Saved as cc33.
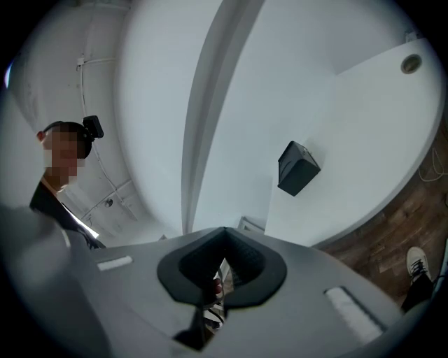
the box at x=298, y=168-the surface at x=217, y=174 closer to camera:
box at x=298, y=168
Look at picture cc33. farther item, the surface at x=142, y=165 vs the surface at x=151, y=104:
surface at x=142, y=165
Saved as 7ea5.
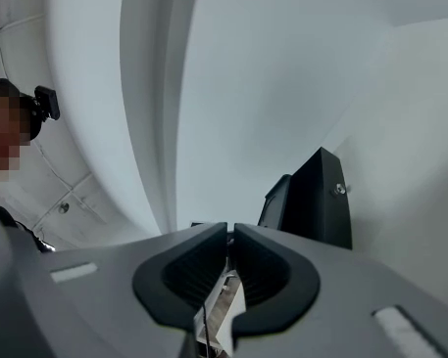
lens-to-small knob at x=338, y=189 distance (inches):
9
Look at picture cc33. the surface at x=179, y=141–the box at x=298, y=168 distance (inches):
29
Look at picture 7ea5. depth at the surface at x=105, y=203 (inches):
105
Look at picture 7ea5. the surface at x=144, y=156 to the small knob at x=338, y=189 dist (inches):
33
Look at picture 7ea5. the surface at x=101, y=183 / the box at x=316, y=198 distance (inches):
107
